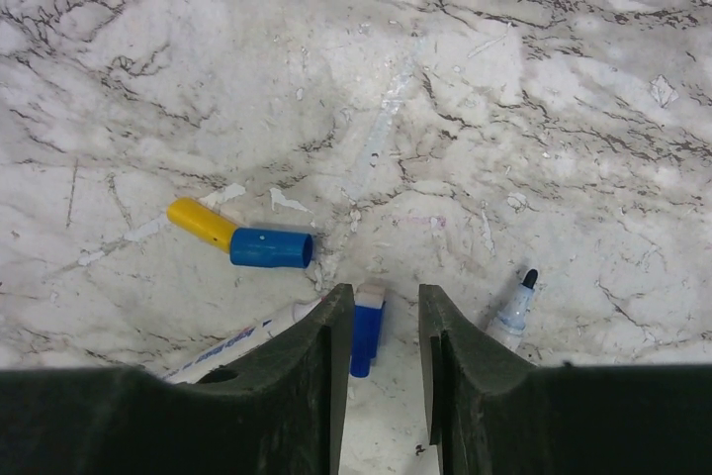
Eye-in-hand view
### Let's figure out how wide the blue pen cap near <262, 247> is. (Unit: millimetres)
15 mm

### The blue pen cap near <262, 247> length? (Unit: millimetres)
33 mm

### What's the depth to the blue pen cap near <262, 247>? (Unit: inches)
6.8 in

